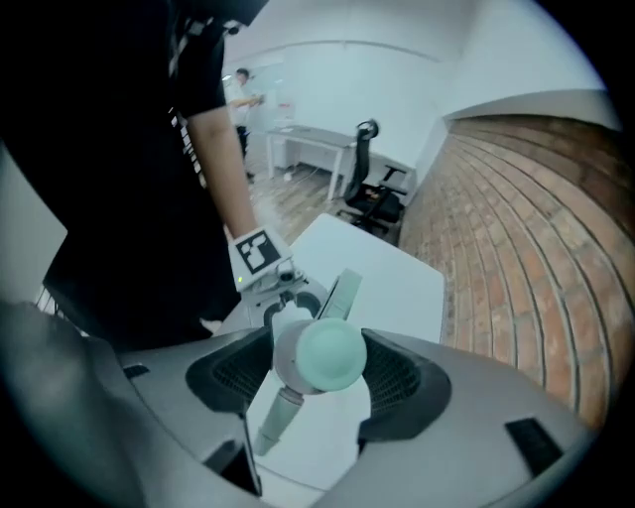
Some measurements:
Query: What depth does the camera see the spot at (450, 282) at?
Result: 44.3 centimeters or so.
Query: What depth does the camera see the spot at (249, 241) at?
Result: 19.8 centimeters or so.
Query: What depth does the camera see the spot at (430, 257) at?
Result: 69.7 centimeters or so.
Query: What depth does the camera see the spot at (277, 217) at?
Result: 171.7 centimeters or so.
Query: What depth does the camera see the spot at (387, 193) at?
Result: 104.4 centimeters or so.
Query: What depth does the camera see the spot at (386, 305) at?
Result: 42.4 centimeters or so.
